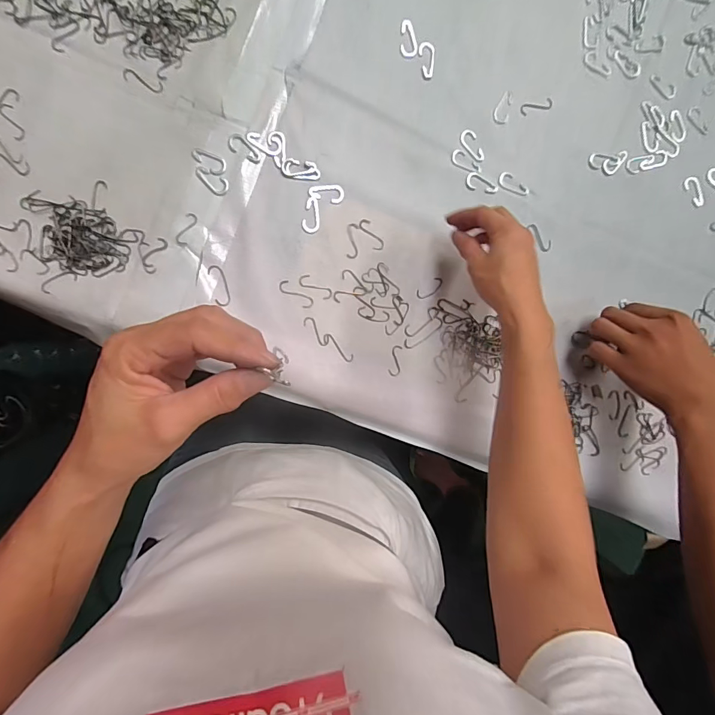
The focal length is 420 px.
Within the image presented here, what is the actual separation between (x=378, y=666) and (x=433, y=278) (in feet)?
1.24

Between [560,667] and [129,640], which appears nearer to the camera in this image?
[129,640]

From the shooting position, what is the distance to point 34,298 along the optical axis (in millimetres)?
424

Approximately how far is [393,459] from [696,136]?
998 mm

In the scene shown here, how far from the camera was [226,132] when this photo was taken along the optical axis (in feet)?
1.43

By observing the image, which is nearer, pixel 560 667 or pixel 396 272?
pixel 560 667

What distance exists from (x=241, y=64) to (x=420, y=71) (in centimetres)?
19.1

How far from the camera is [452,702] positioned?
0.592ft

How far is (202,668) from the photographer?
0.18 m

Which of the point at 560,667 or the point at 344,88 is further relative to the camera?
the point at 344,88

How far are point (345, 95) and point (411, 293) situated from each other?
221 mm

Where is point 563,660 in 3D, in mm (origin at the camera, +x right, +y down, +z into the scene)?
(114, 167, 232)

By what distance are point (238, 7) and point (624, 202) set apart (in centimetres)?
48.0

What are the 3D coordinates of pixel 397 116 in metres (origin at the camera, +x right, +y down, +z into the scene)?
(0.043, -0.262, 0.457)

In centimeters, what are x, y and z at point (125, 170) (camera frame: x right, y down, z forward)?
(-23.5, -19.0, 42.6)

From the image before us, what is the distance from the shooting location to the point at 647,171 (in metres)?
0.50

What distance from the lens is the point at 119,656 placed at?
7.15 inches

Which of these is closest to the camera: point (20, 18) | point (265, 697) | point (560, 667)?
point (265, 697)

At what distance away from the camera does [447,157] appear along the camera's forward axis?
469 mm

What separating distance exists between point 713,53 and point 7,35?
769 millimetres

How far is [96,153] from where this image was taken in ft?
1.38

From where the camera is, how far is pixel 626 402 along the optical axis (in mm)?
517

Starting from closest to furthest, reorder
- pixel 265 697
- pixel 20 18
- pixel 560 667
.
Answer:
pixel 265 697, pixel 560 667, pixel 20 18
